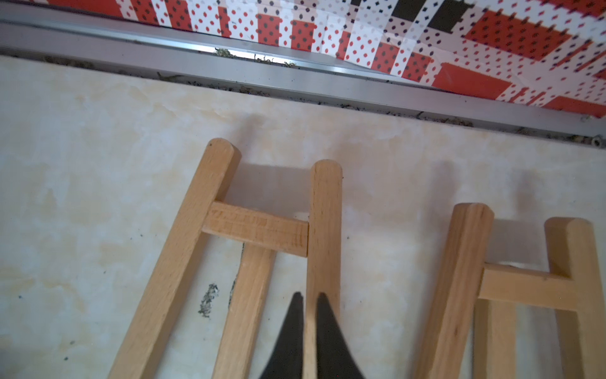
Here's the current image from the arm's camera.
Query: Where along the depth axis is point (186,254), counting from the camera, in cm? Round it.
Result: About 13 cm.
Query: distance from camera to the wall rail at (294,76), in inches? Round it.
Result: 8 in from the camera.
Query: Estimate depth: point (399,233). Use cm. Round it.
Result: Its depth is about 17 cm.
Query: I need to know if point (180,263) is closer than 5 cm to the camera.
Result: No.
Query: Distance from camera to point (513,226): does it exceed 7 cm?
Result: Yes.
